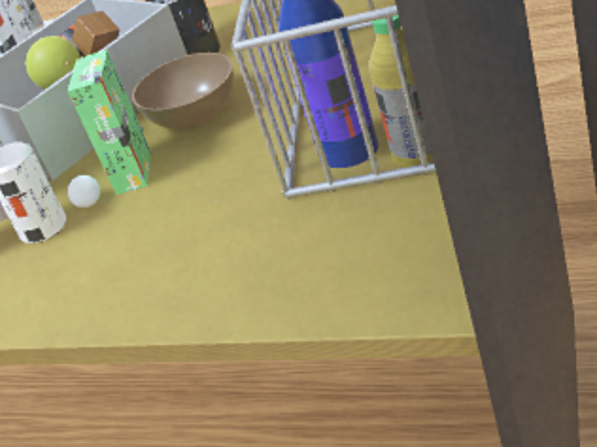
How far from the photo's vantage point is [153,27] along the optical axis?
1393 mm

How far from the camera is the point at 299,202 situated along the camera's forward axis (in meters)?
1.123

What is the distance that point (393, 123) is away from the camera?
108.3cm

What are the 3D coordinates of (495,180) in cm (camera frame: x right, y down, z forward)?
(19.6, -4.5, 96.5)

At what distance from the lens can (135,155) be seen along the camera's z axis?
4.001 ft

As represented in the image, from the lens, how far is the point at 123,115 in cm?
121.2

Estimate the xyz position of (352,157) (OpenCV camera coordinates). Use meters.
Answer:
(0.064, -0.080, 1.144)

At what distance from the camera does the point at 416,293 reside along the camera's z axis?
95.3cm

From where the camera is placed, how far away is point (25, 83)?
1471 mm

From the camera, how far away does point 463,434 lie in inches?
71.38

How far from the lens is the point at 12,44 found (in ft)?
4.947

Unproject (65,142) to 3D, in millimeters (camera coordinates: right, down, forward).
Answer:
(-334, -116, 1323)
